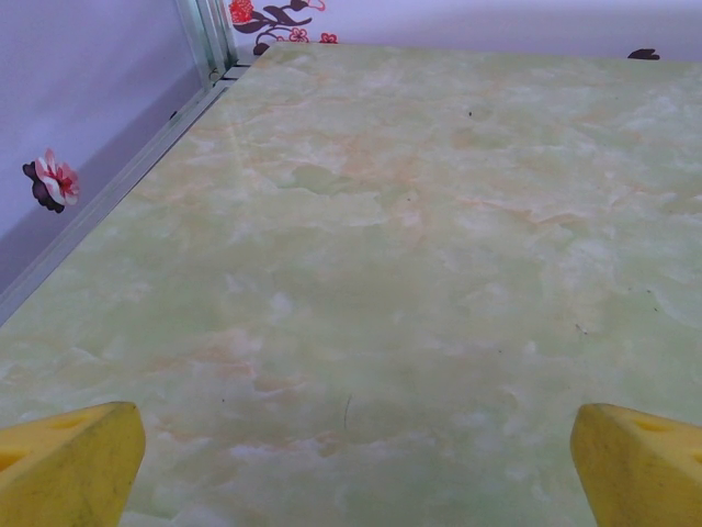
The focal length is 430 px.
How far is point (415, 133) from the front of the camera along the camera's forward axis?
30.6 cm

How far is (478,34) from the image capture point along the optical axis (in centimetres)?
39.3

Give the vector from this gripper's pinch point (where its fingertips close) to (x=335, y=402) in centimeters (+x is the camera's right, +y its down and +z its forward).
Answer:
(-0.8, 2.7, 7.9)

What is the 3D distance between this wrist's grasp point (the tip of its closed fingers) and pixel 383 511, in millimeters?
76

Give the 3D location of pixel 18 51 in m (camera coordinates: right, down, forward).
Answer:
(-0.215, -0.137, 0.276)

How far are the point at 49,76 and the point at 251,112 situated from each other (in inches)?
5.48

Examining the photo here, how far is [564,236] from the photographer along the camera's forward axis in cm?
23.0

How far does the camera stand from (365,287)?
21.5cm

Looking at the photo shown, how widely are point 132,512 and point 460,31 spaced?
427 mm

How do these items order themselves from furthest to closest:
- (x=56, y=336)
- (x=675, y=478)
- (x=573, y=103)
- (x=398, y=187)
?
(x=573, y=103)
(x=398, y=187)
(x=56, y=336)
(x=675, y=478)

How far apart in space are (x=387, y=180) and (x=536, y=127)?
120mm

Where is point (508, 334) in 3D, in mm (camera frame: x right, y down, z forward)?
(70, 32, 191)

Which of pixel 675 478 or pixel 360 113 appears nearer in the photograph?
pixel 675 478

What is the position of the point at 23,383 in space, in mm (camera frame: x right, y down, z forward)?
(-145, 53, 189)

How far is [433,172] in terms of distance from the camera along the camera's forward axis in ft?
0.898

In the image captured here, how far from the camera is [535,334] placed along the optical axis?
190mm

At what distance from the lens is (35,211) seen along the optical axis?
30.2 centimetres

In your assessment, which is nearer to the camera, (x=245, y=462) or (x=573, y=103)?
(x=245, y=462)

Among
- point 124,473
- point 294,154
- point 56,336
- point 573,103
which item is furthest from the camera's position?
point 573,103

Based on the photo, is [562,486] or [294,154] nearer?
[562,486]

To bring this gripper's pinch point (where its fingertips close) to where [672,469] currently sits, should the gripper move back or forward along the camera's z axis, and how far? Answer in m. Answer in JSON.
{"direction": "back", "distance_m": 0.030}

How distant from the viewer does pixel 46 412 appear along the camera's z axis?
17.9 centimetres

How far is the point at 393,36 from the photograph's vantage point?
16.30 inches

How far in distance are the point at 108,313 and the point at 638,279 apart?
0.262 metres

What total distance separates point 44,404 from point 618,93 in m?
0.411

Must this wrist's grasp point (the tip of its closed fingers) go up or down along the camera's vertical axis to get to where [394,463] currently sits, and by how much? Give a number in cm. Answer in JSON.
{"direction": "down", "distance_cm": 4.4}

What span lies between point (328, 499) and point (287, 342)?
0.224 ft
